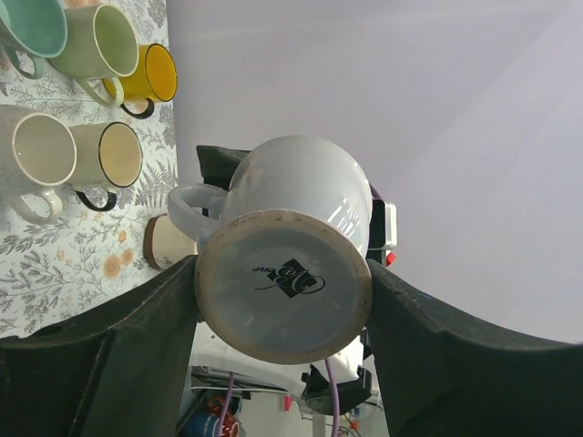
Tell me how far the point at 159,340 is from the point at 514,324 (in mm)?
834

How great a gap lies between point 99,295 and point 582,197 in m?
0.857

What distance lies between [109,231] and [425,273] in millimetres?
616

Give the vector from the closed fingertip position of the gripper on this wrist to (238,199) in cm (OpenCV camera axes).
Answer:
(-1.8, -2.7, 0.2)

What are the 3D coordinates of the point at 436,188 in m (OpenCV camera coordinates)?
(0.301, -0.067, 0.702)

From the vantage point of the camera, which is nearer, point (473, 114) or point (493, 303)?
point (473, 114)

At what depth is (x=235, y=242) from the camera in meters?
0.124

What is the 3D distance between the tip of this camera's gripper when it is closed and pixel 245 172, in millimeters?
47

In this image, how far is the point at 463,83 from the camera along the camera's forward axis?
0.647 meters

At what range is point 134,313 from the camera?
3.37 inches

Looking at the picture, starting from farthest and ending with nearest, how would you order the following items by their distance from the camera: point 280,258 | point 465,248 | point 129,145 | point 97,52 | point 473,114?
1. point 465,248
2. point 473,114
3. point 129,145
4. point 97,52
5. point 280,258

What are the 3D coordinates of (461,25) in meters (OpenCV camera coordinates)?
(0.315, -0.348, 0.628)

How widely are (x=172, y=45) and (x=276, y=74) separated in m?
0.241

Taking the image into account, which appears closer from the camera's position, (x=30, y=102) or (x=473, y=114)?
(x=30, y=102)

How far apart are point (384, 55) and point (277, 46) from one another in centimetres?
21.3

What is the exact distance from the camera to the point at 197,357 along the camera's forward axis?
21.17 inches

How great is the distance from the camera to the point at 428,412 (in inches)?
3.01

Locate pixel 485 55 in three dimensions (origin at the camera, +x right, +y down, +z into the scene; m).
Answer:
(0.358, -0.295, 0.628)

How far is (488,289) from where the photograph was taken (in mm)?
724

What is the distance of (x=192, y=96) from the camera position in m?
0.782

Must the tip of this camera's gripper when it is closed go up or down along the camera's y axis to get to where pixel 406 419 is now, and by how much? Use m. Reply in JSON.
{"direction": "down", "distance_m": 0.032}

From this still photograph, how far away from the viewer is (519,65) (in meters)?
0.617

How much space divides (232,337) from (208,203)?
0.082 meters

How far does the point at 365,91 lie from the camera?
0.696 metres

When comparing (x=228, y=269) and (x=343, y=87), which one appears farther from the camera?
(x=343, y=87)

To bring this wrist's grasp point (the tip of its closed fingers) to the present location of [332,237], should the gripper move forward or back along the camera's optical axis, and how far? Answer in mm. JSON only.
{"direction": "back", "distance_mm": 30}

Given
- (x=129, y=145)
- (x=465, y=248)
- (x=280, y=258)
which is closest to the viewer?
(x=280, y=258)
